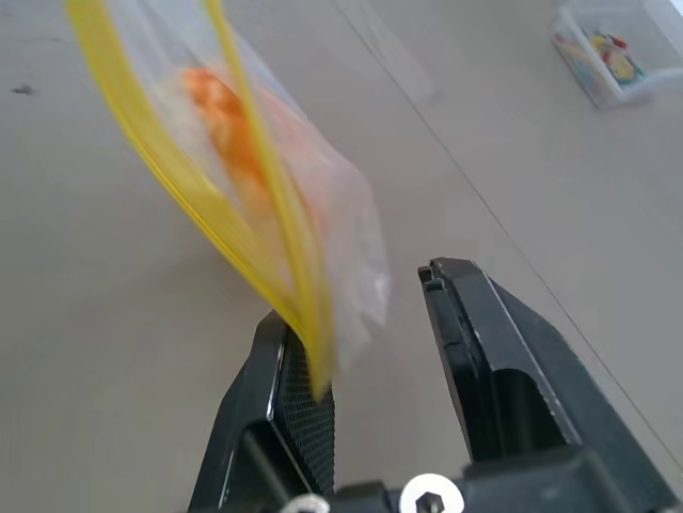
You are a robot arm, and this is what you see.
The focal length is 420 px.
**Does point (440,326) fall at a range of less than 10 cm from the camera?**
yep

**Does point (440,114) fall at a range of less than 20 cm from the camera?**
nope

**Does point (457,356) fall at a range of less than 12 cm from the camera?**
yep

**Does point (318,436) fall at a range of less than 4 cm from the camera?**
nope

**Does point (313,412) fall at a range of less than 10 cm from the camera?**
yep

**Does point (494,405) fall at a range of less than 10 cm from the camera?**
yep

